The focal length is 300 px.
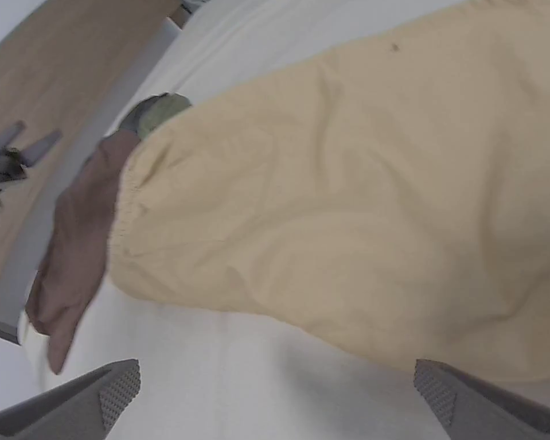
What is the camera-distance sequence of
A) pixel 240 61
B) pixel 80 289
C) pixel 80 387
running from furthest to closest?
pixel 240 61 > pixel 80 289 > pixel 80 387

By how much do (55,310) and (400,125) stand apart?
52.9 centimetres

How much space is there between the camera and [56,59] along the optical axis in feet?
2.540

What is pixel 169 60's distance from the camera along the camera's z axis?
84.5 cm

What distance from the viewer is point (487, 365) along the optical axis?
0.103 m

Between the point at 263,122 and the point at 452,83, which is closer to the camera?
the point at 452,83

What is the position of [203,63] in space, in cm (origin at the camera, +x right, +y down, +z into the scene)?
(-15.2, -33.0, 57.5)

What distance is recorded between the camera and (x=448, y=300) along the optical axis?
126 mm

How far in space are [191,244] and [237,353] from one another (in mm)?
84

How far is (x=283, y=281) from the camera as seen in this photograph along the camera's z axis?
6.40 inches

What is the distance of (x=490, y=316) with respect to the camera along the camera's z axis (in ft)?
0.369

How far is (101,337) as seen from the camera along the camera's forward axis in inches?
12.49

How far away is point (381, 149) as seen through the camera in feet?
0.616

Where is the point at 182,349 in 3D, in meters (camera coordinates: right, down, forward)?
(-0.076, 0.106, 0.227)

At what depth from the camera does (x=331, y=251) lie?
0.520 ft

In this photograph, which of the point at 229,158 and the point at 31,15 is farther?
the point at 31,15

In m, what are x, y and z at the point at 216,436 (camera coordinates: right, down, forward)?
(-0.039, 0.143, 0.168)

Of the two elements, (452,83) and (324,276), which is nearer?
(324,276)

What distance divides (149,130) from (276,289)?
1.364ft

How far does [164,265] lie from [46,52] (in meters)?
1.038

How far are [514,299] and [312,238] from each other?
4.19 inches

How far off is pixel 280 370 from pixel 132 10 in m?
1.358

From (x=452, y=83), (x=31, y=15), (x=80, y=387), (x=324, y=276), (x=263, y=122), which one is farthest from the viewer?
(x=31, y=15)
